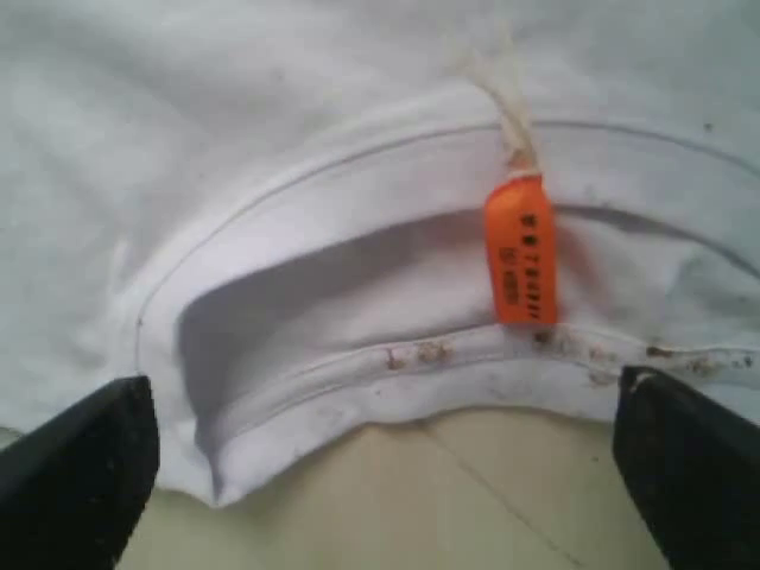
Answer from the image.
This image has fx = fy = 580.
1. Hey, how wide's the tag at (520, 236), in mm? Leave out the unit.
14
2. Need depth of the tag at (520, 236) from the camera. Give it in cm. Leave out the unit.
12.0
